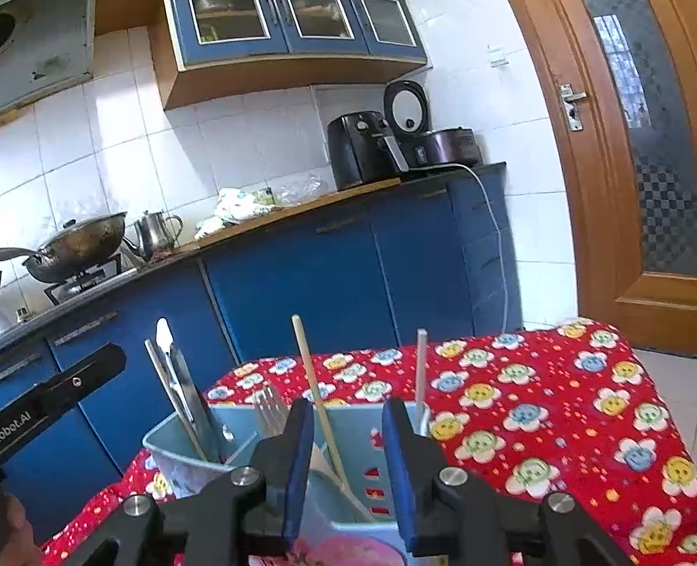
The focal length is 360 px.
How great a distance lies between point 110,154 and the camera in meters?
0.988

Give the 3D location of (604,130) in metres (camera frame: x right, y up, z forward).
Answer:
(0.901, 0.568, 0.969)

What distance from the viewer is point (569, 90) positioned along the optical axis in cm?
100.5

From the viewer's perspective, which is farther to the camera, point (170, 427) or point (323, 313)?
point (323, 313)

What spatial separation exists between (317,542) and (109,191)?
48.77 inches

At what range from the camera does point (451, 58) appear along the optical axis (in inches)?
52.61

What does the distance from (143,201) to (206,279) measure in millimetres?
583

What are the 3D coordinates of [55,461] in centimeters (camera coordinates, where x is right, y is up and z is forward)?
(-63.9, -36.8, 51.8)

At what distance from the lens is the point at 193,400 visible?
239mm

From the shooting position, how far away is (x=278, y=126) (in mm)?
1351

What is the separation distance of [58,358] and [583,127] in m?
1.674

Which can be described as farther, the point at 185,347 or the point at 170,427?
the point at 185,347

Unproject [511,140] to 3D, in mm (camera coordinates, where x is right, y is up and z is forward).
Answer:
(667, 602, 1302)

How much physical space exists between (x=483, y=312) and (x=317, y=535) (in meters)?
1.317

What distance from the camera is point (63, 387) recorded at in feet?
0.428

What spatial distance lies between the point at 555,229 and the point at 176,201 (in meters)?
1.447

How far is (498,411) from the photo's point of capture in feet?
0.976

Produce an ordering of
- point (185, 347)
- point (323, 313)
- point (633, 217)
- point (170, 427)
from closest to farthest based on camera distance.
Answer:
point (170, 427)
point (185, 347)
point (323, 313)
point (633, 217)

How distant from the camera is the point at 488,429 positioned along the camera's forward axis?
27.8cm

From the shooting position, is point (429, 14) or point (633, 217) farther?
point (429, 14)

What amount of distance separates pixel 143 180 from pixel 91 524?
1112mm

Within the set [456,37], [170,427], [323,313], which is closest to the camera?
[170,427]

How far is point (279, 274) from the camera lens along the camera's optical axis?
0.838 m
